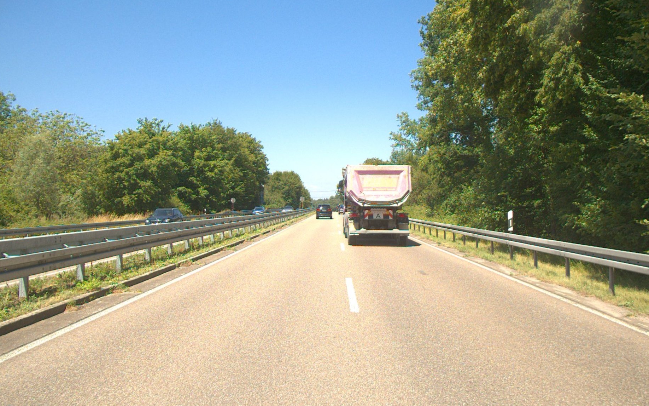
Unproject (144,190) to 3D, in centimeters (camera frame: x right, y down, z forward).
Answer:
(-1725, -115, 5481)

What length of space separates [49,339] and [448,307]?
5582 mm

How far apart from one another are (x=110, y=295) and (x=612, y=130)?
489 inches

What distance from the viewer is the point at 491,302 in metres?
9.37

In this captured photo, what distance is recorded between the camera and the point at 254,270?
14.0 metres

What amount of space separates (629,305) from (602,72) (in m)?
7.64

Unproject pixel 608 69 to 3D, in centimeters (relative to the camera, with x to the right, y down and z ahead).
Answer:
(721, -323, 1444)

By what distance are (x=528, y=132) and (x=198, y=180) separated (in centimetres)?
5599

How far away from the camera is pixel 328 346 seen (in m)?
6.39

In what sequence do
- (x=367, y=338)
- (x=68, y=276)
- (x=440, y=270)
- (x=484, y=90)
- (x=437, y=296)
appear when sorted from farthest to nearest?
(x=484, y=90) > (x=440, y=270) > (x=68, y=276) > (x=437, y=296) > (x=367, y=338)

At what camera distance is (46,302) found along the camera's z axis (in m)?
8.39

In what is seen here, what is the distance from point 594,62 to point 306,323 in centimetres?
933

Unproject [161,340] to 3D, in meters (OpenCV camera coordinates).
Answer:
(-1.90, 1.52, 6.66)

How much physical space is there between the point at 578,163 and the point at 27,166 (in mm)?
36575

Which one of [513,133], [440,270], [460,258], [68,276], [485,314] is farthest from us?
[513,133]

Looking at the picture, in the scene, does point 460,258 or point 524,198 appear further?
point 524,198

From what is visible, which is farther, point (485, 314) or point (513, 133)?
point (513, 133)

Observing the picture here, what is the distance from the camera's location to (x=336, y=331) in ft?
23.6

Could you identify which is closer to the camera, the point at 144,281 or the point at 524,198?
the point at 144,281

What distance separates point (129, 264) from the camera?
542 inches

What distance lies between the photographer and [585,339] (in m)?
6.70

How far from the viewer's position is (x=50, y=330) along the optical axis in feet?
23.3

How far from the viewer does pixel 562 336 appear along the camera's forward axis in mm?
6912
